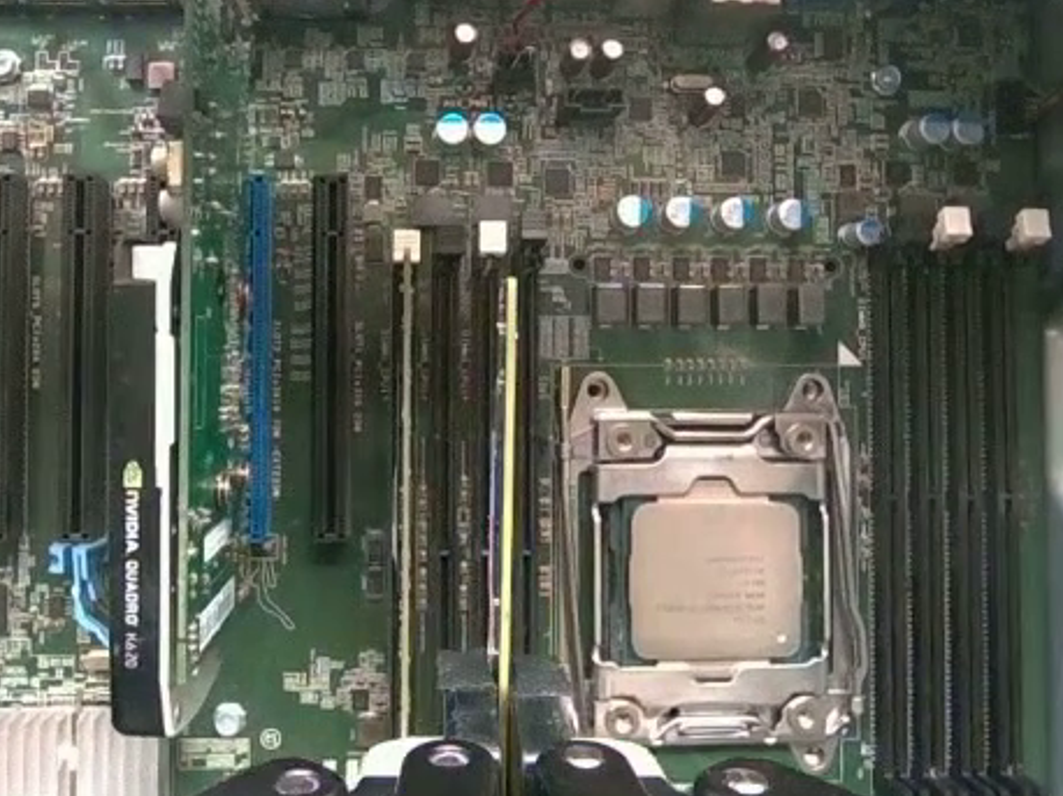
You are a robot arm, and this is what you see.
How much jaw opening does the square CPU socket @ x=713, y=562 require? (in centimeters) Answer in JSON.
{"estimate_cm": 4.3}

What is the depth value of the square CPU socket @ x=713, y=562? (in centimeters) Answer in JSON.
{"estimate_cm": 22.8}

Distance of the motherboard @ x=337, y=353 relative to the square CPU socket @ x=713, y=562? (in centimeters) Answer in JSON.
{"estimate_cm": 10.7}

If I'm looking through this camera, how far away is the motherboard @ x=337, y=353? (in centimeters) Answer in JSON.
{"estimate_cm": 22.8}

